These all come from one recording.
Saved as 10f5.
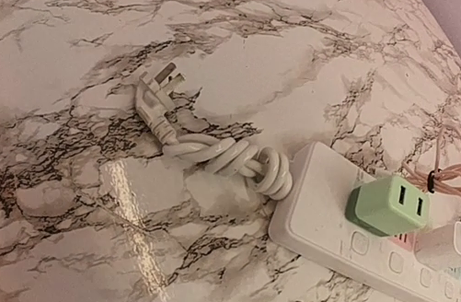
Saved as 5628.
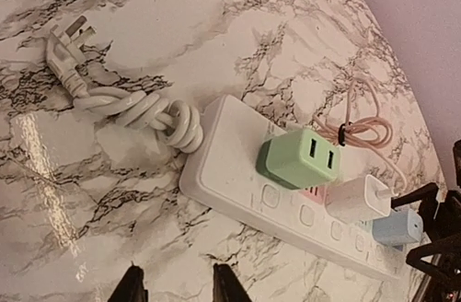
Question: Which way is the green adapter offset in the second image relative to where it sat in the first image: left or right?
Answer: left

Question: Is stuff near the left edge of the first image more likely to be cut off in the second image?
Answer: yes

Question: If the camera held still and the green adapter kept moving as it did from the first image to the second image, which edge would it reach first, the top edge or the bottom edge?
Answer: the top edge

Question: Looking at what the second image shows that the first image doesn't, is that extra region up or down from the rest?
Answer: down

